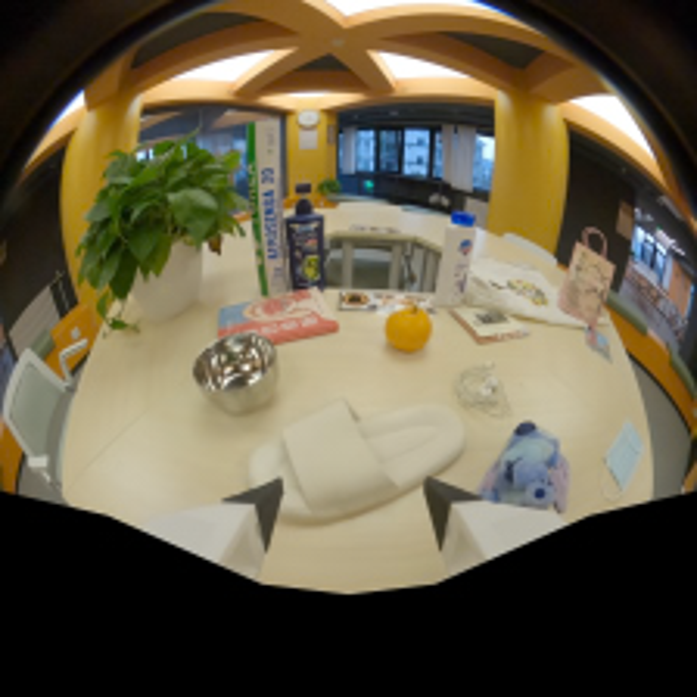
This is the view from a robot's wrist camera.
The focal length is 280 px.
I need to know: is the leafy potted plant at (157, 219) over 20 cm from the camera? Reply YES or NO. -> YES.
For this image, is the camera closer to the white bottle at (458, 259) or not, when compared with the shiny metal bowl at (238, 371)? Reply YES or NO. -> NO.
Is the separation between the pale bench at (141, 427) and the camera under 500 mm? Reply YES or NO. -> YES.
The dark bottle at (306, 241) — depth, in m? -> Approximately 0.500 m.
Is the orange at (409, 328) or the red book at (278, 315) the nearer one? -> Pretty sure it's the orange.
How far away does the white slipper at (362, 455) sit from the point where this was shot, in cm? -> 24.3 cm.
